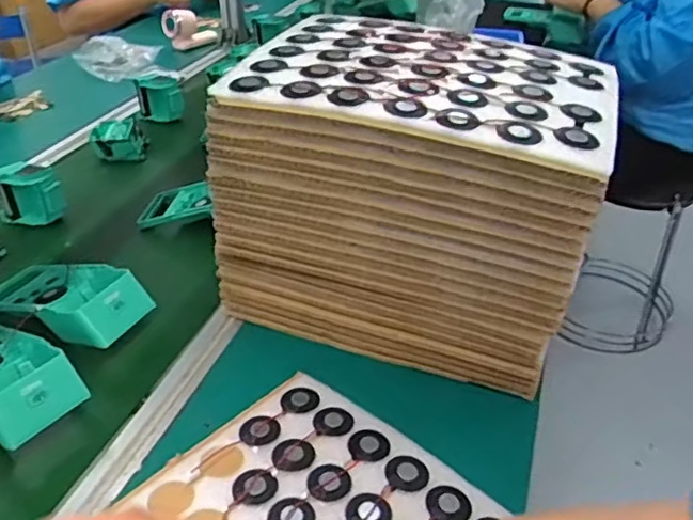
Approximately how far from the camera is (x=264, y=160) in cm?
54.3

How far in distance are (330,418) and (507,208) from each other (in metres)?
0.229

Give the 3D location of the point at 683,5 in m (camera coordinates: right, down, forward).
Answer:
(0.531, -0.400, 1.009)

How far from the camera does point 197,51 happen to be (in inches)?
54.90

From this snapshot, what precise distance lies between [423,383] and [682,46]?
696 mm

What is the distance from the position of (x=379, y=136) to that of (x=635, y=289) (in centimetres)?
151.1

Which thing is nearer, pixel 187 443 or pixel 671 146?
pixel 187 443

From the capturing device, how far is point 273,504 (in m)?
0.485

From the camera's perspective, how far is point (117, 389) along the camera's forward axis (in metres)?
0.621

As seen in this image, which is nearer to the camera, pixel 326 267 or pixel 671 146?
pixel 326 267

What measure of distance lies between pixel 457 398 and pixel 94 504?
12.82 inches

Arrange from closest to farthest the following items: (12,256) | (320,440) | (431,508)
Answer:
(431,508)
(320,440)
(12,256)

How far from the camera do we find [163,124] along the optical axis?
1.116 m

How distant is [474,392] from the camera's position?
0.611 m

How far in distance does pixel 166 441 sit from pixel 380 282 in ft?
0.746

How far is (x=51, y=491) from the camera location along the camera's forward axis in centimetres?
52.9

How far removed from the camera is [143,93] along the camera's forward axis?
3.593 ft

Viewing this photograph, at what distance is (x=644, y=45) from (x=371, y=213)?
758 mm

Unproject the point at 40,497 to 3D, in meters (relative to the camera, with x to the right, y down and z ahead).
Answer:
(-0.245, 0.189, 0.524)

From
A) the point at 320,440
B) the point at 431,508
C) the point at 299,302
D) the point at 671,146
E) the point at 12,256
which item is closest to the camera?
the point at 431,508

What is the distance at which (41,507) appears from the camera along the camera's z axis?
52.1 cm

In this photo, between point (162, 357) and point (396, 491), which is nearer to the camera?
point (396, 491)

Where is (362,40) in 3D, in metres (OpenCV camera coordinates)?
(0.015, -0.211, 0.615)
